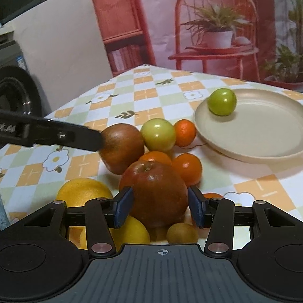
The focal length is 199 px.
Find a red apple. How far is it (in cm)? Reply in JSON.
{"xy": [153, 194], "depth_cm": 13.8}
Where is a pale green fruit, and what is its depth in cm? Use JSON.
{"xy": [158, 135], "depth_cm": 23.8}
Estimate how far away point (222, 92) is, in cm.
30.1
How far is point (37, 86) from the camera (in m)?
1.169
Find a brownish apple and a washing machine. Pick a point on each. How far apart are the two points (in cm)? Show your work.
Brownish apple: pixel (122, 148), depth ~ 21.9 cm
Washing machine: pixel (10, 95), depth ~ 98.3 cm
Gap across the image ~ 97.7 cm
Depth gap = 98.3 - 21.9 = 76.4 cm
Straight-line distance = sqrt(gap across the image**2 + depth gap**2) = sqrt(97.7**2 + 76.4**2) = 124.0 cm
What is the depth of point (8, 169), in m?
0.312
